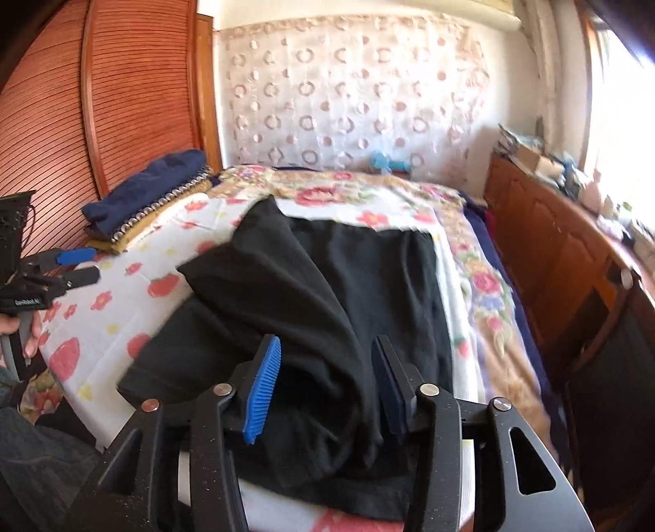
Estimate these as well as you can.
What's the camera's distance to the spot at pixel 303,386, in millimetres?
198 mm

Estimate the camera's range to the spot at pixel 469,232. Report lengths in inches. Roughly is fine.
37 in

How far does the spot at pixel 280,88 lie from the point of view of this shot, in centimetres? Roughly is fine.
165 cm

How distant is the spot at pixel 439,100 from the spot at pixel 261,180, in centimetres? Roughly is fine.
147 cm

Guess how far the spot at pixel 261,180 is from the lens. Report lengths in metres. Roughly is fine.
1.35 m

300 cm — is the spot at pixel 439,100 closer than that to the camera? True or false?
true

